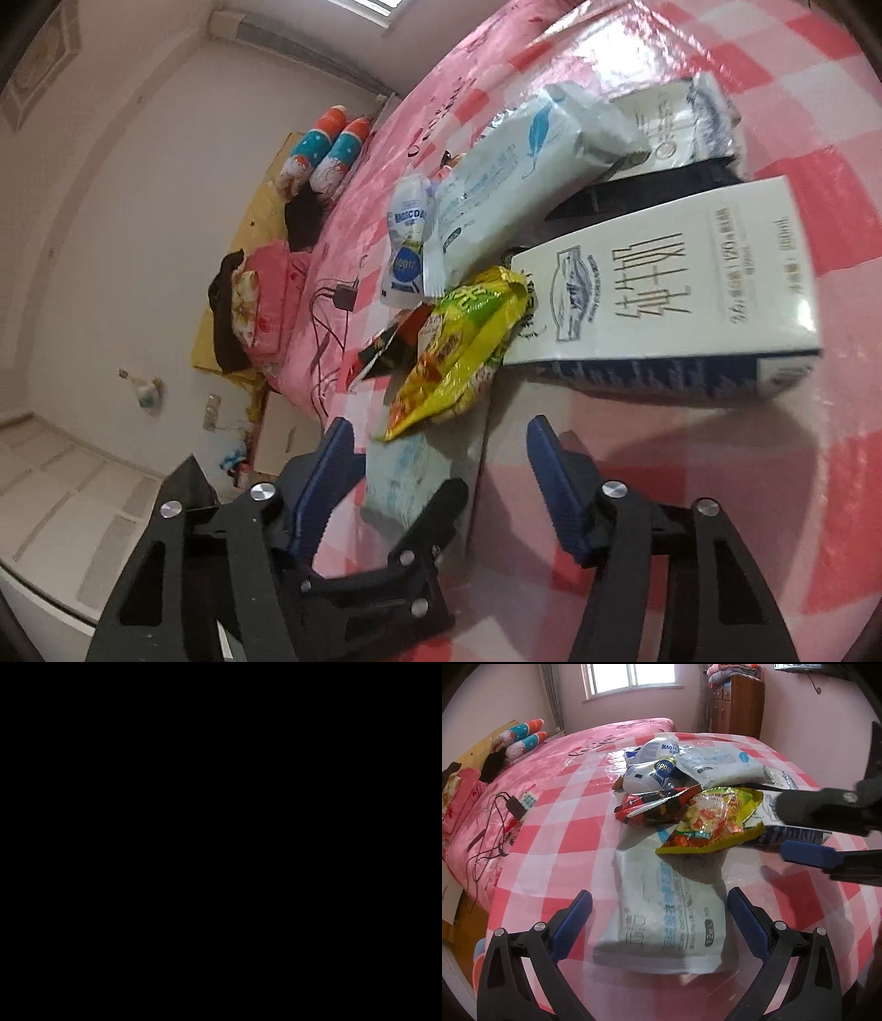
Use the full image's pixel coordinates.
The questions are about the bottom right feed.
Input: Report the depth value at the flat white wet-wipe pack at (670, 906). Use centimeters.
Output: 11 cm
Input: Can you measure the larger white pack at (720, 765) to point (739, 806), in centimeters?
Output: 8 cm
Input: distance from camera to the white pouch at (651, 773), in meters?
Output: 0.17 m
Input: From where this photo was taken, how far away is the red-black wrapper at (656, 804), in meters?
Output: 0.13 m
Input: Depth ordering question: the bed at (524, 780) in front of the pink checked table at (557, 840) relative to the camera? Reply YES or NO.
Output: NO
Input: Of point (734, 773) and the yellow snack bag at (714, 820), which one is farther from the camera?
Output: Point (734, 773)
